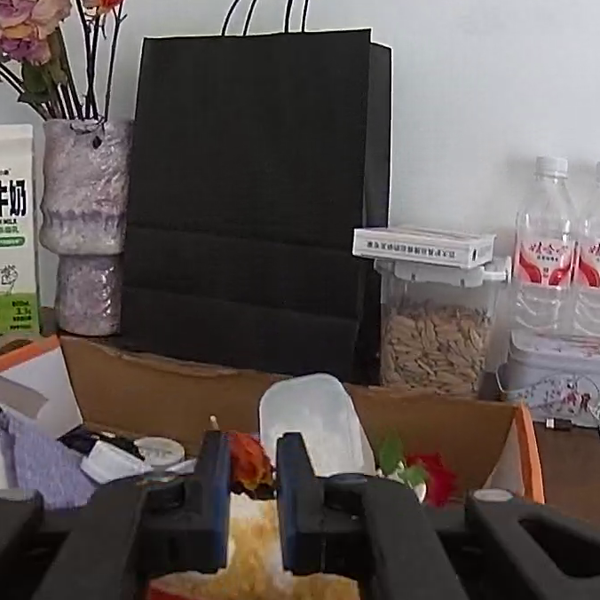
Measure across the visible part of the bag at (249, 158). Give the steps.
Real size ≈ 26.1 cm
Edge pixels: (132, 150), (388, 169)
Apparent size = sqrt((388 - 132)^2 + (169 - 150)^2) = 257 px
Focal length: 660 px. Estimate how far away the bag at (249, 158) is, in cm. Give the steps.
Depth = focal length * real size / apparent size = 660 * 26.1 / 257 = 67.0 cm
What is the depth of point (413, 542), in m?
0.076
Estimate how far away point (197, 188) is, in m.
0.646
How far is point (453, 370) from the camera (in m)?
0.567
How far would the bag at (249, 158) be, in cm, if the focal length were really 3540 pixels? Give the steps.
Depth = focal length * real size / apparent size = 3540 * 26.1 / 257 = 359.5 cm
